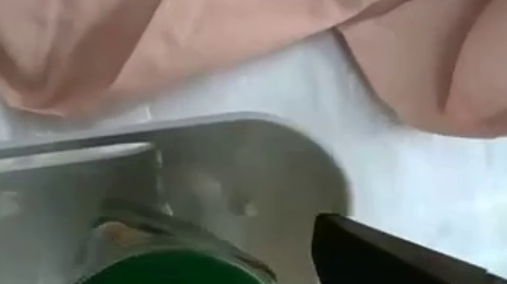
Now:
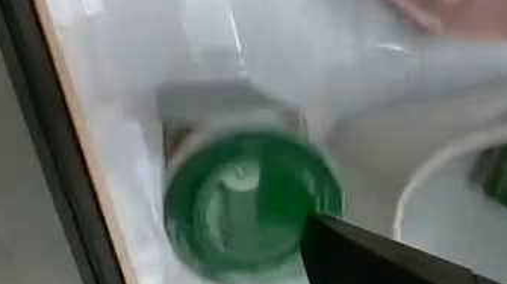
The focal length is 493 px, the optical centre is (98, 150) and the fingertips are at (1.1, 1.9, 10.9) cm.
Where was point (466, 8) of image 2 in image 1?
[44, 84]
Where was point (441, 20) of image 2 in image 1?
[20, 94]
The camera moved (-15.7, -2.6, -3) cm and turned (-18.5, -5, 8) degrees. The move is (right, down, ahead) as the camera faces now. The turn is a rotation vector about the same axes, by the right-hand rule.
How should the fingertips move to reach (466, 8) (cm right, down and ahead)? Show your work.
In image 1: (44, 84)
Lens distortion: small
Corrected for the turn = (44, 84) rotated by (18.5, 5, -8) degrees = (63, -84)
Parallax in x = 63 - 466 = -403 px
Pixels from centre = 63 - 98 = -35 px
Depth = (focal length * move right - pixels from centre * move ahead) / parallax = (493 * (-15.7) - (-35) * (-3)) / (-403) = (-7740.1 - 105) / (-403) = -7845.1 / (-403) = 19.5 cm
Right of the camera: about 14.8 cm
Down from the camera: about -5.7 cm
From the fingertips = (right, down, depth) - fingertips = (14.8, -5.7, 19.5) - (1.1, 1.9, 10.9) = (13.7, -7.6, 8.6) cm
If I closed now, would that point be between the fingertips? no
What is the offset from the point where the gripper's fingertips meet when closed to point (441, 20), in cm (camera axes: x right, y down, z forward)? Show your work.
In image 1: (20, 94)
Lens distortion: small
Corrected for the turn = (20, 94) rotated by (18.5, 5, -8) degrees = (39, -68)
Parallax in x = 39 - 441 = -402 px
Pixels from centre = 39 - 98 = -59 px
Depth = (focal length * move right - pixels from centre * move ahead) / parallax = (493 * (-15.7) - (-59) * (-3)) / (-402) = (-7740.1 - 177) / (-402) = -7917.1 / (-402) = 19.7 cm
Right of the camera: about 13.9 cm
Down from the camera: about -5.3 cm
From the fingertips = (right, down, depth) - fingertips = (13.9, -5.3, 19.7) - (1.1, 1.9, 10.9) = (12.8, -7.2, 8.8) cm
If I closed now, would that point be between the fingertips? no
